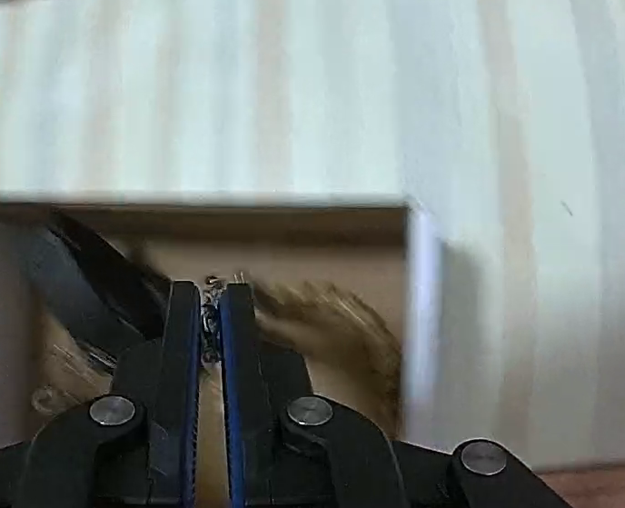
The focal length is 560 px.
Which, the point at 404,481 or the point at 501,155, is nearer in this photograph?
the point at 404,481

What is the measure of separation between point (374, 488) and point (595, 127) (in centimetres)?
17.7

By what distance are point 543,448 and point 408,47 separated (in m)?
0.164

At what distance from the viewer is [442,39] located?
0.208 metres

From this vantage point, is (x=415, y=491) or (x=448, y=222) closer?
(x=415, y=491)

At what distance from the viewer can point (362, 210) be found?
0.148 m

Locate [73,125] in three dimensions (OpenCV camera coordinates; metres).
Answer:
(-0.111, -0.058, 0.238)

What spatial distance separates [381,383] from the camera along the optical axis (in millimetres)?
200

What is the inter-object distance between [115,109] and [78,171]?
33mm

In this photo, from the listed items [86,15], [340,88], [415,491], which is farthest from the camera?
[86,15]

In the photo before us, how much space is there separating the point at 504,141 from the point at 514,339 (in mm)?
73

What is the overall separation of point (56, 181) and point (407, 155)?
0.157 metres

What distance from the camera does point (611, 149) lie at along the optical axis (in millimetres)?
190

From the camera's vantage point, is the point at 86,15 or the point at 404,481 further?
the point at 86,15

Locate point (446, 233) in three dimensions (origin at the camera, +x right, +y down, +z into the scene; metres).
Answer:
(0.050, -0.007, 0.204)

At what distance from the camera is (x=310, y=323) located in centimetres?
20.5

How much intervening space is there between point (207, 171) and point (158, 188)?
0.023 metres

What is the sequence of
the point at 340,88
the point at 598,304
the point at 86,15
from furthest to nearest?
the point at 86,15
the point at 340,88
the point at 598,304

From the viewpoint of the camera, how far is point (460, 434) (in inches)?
7.77

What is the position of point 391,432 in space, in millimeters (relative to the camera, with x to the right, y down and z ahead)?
(30, 66, 199)

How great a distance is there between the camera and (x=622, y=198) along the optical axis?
0.189 metres

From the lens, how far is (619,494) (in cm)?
18.2

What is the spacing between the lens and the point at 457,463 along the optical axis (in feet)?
0.235
